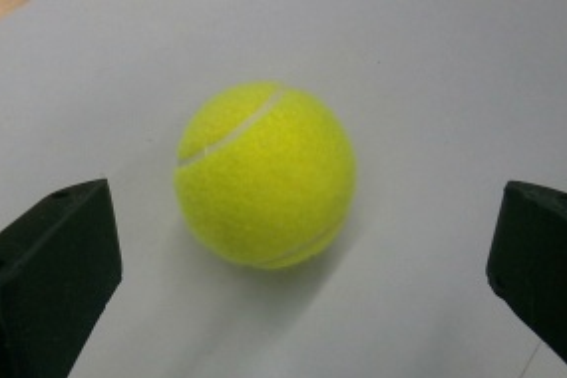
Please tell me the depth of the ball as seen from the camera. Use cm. around 12.9 cm
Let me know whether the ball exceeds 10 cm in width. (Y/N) N
